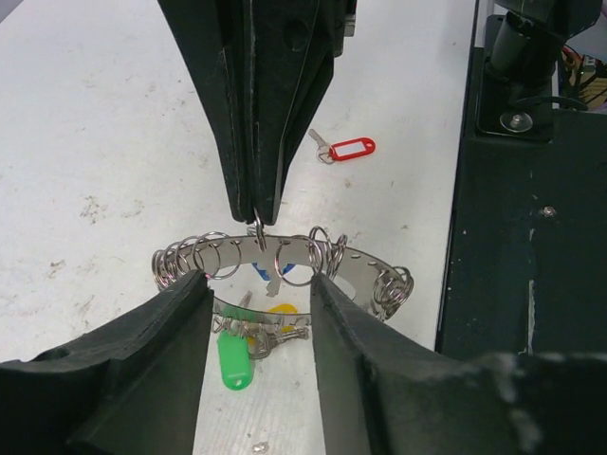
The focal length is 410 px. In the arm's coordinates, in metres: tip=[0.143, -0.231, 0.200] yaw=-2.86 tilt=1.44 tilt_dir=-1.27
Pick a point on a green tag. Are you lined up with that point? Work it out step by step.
Green tag: pixel (233, 346)
Going straight down, the gripper lands at: (292, 387)
Offset right in the picture ≈ -0.043 m
Offset up in the picture ≈ 0.026 m
Picture right, in the arm's axes = (cos(yaw), sin(yaw)) = (cos(-2.86), sin(-2.86)) = (-0.961, -0.278)
Picture up, in the arm's axes = (-sin(yaw), cos(yaw)) = (0.278, -0.961)
Move = offset right × picture right + offset up × picture up = -0.043 × (-0.961, -0.278) + 0.026 × (0.278, -0.961) = (0.049, -0.013) m
Goal = tip + move = (0.143, -0.231) + (0.049, -0.013) = (0.192, -0.244) m
Length of the move = √(0.049² + (-0.013)²) = 0.051 m
Lined up (within 0.02 m)? 0.051 ≥ 0.02, so no
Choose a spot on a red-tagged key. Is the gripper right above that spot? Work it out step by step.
Red-tagged key: pixel (358, 147)
Going straight down, the gripper lands at: (292, 387)
Offset right in the picture ≈ 0.073 m
Offset up in the picture ≈ 0.235 m
Picture right, in the arm's axes = (cos(yaw), sin(yaw)) = (cos(-2.86), sin(-2.86)) = (-0.961, -0.278)
Picture up, in the arm's axes = (-sin(yaw), cos(yaw)) = (0.278, -0.961)
Move = offset right × picture right + offset up × picture up = 0.073 × (-0.961, -0.278) + 0.235 × (0.278, -0.961) = (-0.005, -0.246) m
Goal = tip + move = (0.143, -0.231) + (-0.005, -0.246) = (0.138, -0.477) m
Length of the move = √((-0.005)² + (-0.246)²) = 0.246 m
Lined up (within 0.02 m)? 0.246 ≥ 0.02, so no
